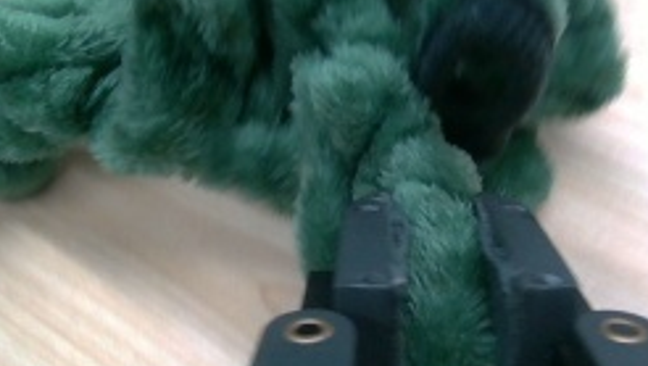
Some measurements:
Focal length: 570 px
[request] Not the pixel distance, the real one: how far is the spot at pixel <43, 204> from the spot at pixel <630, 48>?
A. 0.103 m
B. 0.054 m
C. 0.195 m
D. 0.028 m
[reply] C
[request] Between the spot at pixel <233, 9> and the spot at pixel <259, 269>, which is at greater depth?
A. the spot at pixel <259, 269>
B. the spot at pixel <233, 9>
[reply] A
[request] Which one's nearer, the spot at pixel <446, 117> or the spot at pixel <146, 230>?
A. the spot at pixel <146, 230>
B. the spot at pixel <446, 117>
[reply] B
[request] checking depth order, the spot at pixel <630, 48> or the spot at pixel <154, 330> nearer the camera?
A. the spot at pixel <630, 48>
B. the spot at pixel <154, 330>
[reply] B
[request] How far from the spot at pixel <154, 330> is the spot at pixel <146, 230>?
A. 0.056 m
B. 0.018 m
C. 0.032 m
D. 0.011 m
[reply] C
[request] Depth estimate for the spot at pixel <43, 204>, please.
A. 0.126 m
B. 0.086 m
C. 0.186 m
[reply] C
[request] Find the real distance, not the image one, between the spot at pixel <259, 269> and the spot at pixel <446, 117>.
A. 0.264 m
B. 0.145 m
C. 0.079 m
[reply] C
